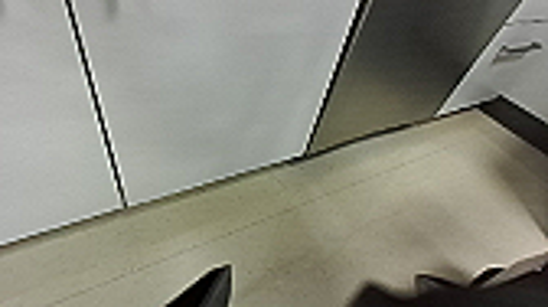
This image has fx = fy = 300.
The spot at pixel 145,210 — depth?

about 771 mm

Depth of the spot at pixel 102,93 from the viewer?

about 458 mm

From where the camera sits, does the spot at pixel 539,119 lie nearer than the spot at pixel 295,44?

no

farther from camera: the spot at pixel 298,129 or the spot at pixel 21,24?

the spot at pixel 298,129

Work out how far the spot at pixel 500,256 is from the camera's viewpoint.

about 879 mm

